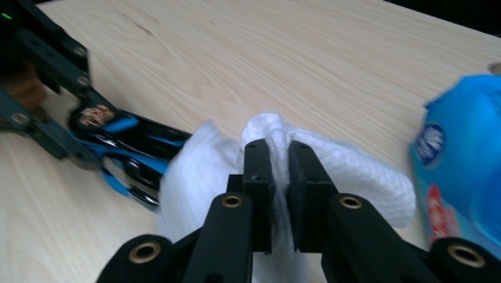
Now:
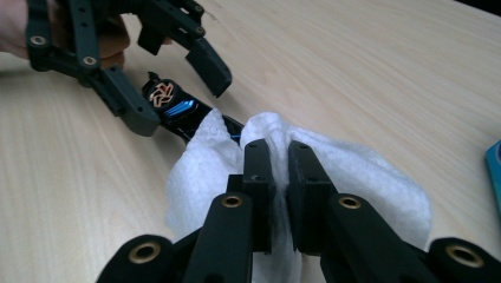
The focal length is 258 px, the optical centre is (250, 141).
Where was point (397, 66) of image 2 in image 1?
[331, 67]
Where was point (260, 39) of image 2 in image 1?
[196, 51]
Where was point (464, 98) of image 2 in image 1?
[392, 93]
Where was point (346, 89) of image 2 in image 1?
[281, 94]
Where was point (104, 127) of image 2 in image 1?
[22, 162]
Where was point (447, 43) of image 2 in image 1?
[377, 41]
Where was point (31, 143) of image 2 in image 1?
out of view
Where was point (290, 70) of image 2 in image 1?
[225, 80]
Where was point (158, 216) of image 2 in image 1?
[78, 253]
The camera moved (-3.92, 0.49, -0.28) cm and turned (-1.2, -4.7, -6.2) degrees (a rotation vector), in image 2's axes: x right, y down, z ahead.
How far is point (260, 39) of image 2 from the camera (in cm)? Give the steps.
In image 1: (196, 51)
Lens distortion: small
With the camera's turn undone = (196, 51) rotated by (1.2, 4.7, 6.2) degrees = (228, 42)
Shift in x = 228 - 260 = -32 px
Pixels from centre = 228 - 250 = -22 px
Depth = (focal length × move right - pixels from centre × move ahead) / shift = (258 × (-3.92) - (-22) × (-0.28)) / (-32) = (-1011.36 - 6.16) / (-32) = -1017.52 / (-32) = 31.8 cm
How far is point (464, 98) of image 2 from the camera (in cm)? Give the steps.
In image 1: (392, 93)
Lens distortion: small
With the camera's turn undone = (392, 93) rotated by (1.2, 4.7, 6.2) degrees = (427, 102)
Shift in x = 427 - 464 = -37 px
Pixels from centre = 427 - 250 = 177 px
Depth = (focal length × move right - pixels from centre × move ahead) / shift = (258 × (-3.92) - 177 × (-0.28)) / (-37) = (-1011.36 - (-49.56)) / (-37) = -961.8 / (-37) = 26.0 cm
